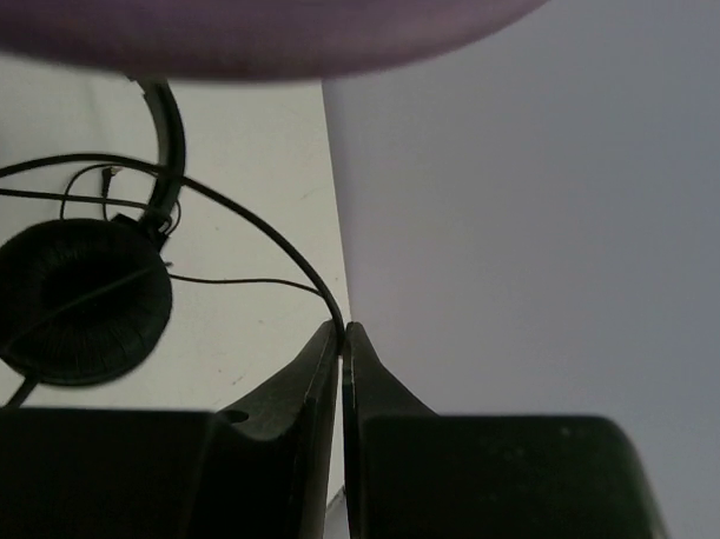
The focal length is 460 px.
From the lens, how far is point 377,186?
0.61 meters

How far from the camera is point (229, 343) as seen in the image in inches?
19.09

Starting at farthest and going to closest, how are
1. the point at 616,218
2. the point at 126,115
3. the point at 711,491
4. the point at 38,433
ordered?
the point at 711,491 > the point at 616,218 > the point at 126,115 > the point at 38,433

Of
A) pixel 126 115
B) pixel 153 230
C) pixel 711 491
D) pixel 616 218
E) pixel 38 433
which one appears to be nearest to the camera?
pixel 38 433

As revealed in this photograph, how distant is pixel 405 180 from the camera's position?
58.9cm

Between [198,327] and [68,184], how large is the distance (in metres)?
0.17

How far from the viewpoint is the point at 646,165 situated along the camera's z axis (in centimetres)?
44.9

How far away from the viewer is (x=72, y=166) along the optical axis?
344 mm

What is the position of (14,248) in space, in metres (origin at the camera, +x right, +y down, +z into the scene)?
(-0.132, -0.008, 0.175)

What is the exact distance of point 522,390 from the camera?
1.952 ft

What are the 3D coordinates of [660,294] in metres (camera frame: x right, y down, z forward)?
(0.314, 0.027, 0.477)

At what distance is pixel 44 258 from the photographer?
17.7 centimetres

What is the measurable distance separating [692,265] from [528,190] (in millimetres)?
177

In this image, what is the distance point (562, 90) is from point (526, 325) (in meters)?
0.27

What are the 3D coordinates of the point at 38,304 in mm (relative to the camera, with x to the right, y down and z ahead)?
(-123, 13, 174)

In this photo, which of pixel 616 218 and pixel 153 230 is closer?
pixel 153 230

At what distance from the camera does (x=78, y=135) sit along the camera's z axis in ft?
1.14

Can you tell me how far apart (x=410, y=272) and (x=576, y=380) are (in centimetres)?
24.6

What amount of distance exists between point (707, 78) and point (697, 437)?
14.71 inches

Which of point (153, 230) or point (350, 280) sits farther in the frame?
point (350, 280)

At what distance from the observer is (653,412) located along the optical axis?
51.7 cm

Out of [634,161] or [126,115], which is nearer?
[126,115]

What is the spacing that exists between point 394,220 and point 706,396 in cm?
40.4
